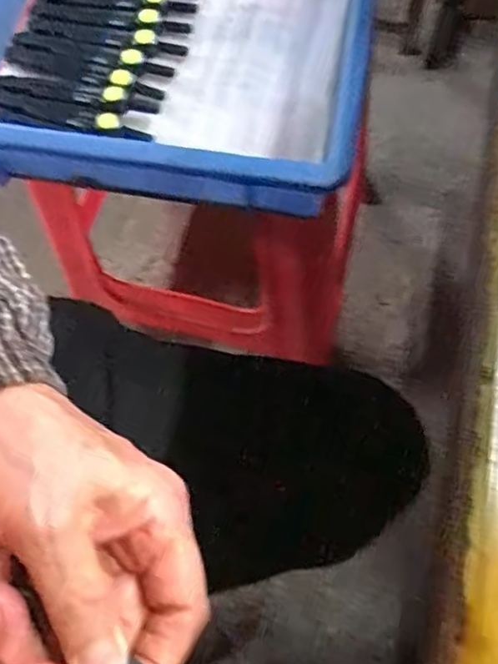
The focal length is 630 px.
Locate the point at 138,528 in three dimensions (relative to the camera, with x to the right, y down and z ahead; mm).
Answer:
(-40, 69, 236)

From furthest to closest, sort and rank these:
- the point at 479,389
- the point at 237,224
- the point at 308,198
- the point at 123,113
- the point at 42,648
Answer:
1. the point at 237,224
2. the point at 123,113
3. the point at 308,198
4. the point at 42,648
5. the point at 479,389

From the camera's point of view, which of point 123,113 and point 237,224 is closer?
point 123,113

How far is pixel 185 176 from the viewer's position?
35.8 cm

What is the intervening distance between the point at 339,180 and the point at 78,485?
206 mm

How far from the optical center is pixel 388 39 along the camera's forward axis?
1.06 m

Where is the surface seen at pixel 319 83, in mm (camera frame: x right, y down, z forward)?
(50, -176, 423)

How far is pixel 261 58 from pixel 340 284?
327mm

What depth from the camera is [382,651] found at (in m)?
0.76

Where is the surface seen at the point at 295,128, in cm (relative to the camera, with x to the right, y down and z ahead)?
(3.2, -14.3, 42.1)

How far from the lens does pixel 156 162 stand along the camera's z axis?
1.149 ft

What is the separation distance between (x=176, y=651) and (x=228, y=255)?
713mm

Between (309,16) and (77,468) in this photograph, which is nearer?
(77,468)

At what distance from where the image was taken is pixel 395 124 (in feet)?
3.18

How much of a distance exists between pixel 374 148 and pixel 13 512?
877mm

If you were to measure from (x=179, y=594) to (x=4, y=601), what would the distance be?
0.06 m

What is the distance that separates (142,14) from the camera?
0.47 meters

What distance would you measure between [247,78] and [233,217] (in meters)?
0.43

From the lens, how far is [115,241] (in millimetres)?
962

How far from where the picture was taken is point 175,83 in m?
0.46

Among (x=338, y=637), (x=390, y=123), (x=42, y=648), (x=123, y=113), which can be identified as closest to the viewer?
(x=42, y=648)

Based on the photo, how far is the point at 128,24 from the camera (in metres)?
0.47

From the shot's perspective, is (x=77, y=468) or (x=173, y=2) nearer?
(x=77, y=468)
